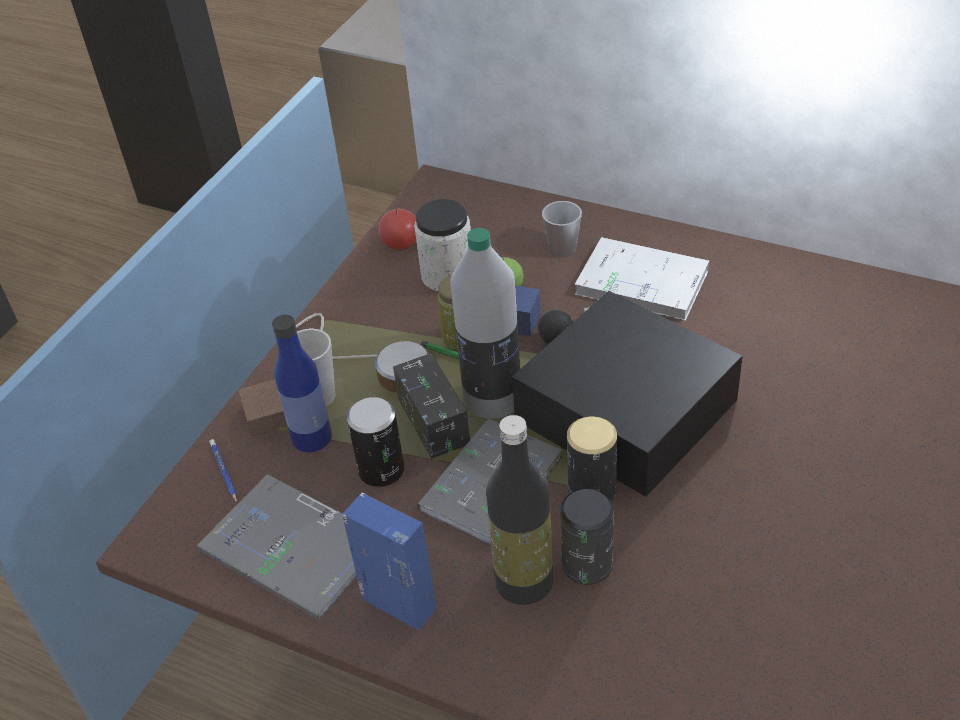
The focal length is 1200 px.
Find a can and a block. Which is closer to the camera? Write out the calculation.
Can: at (376, 441), depth ~ 161.5 cm
Block: at (527, 309), depth ~ 185.5 cm
Comparison: 161.5 < 185.5
Closer to the camera: can
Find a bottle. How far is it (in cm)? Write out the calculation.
Position in the image: (485, 327)
Edge pixels: (455, 325), (516, 321)
Span in pixels = sqrt((516 - 455)**2 + (325 - 321)**2) = 61 px
Actual span ~ 8.4 cm
Depth = focal length * actual span / span in pixels = 1200 * 8.4 / 61 = 165.2 cm
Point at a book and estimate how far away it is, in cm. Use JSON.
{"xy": [285, 546], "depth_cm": 160.9}
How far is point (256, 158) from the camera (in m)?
2.09
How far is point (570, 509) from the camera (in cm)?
148.2
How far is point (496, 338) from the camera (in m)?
1.65
